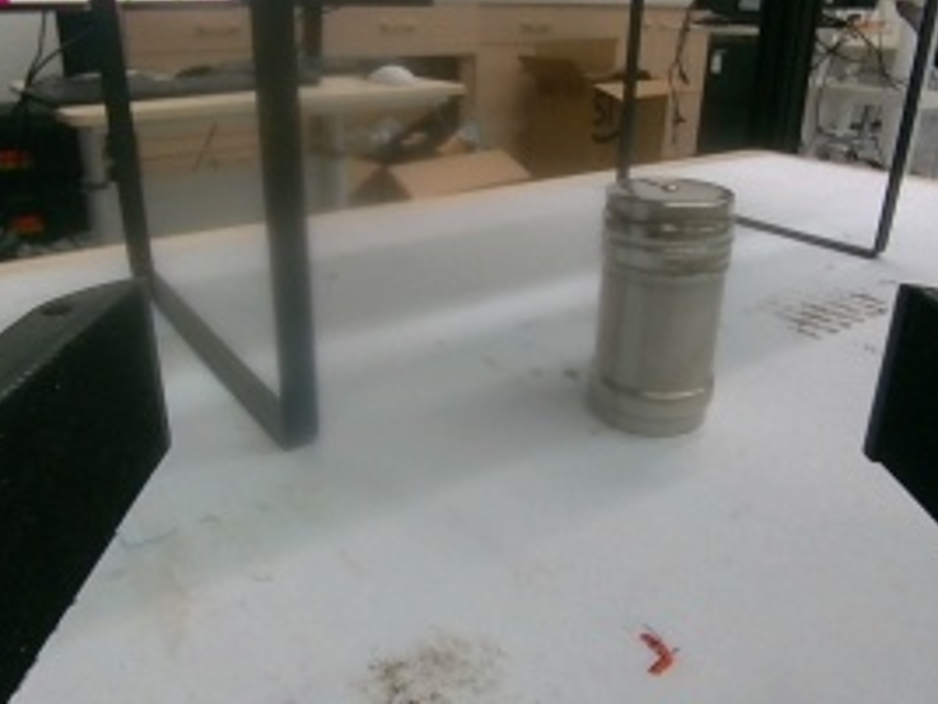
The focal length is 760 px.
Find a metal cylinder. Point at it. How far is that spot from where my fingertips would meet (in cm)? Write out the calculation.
Where the fingertips would meet: pixel (503, 335), depth ≈ 11.4 cm
Metal cylinder: pixel (666, 222), depth ≈ 22.9 cm
Forward = object depth − fingertip depth = 22.9 − 11.4 = 11.5 cm
Right of the fingertips ≈ 5.9 cm
Down from the fingertips ≈ -2.6 cm
Distance = √(forward² + right² + down²) = √(11.5² + 5.9² + (-2.6)²) = 13.2 cm
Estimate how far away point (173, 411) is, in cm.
26.6
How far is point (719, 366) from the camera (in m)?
0.304
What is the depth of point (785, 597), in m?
0.186
